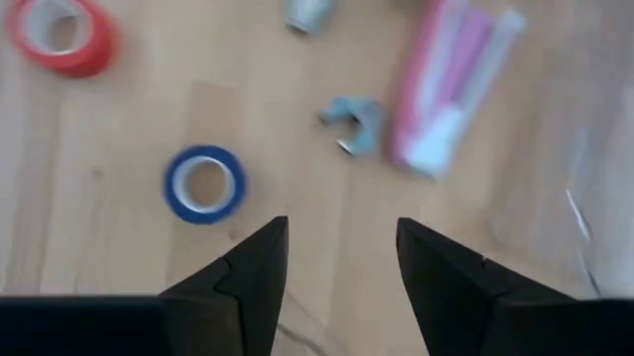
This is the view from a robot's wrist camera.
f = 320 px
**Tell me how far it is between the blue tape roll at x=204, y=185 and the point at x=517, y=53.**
Approximately 0.318 metres.

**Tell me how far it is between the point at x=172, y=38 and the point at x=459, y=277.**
Approximately 0.284 metres.

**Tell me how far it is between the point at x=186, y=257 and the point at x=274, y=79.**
Approximately 0.168 metres.

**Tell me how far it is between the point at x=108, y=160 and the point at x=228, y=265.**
Approximately 0.244 metres.

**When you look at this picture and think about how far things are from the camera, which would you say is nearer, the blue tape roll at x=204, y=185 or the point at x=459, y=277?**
It looks like the point at x=459, y=277 is nearer.

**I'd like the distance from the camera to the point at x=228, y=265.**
Looks like 0.070 metres.

